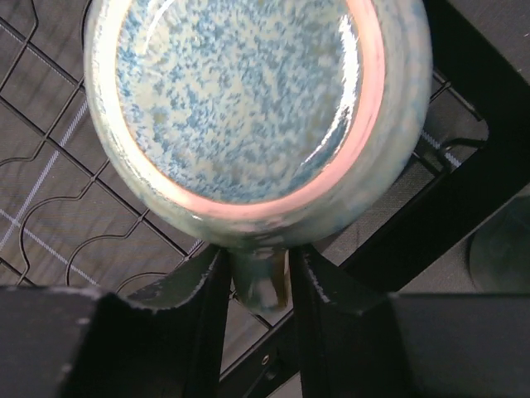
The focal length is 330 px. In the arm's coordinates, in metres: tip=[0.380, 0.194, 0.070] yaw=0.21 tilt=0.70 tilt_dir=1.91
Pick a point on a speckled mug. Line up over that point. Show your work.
Speckled mug: pixel (249, 109)
Where the gripper would land: (260, 237)
Gap right in the picture ≈ 0.005 m (measured parallel to the ground, though from here the point appears left of the landing spot)
Gap up in the picture ≈ 0.052 m
Picture right, in the arm's axes = (cos(yaw), sin(yaw)) = (cos(0.21), sin(0.21)) = (0.978, 0.208)
Picture up, in the arm's axes = (-sin(yaw), cos(yaw)) = (-0.208, 0.978)
Move = gap right * picture right + gap up * picture up = 0.005 * (0.978, 0.208) + 0.052 * (-0.208, 0.978) = (-0.006, 0.052) m
Goal = tip + move = (0.380, 0.194) + (-0.006, 0.052) = (0.374, 0.246) m
Length of the move = sqrt((-0.006)^2 + 0.052^2) = 0.052 m
Lined up to begin with (within 0.02 m)? 0.052 >= 0.02, so no
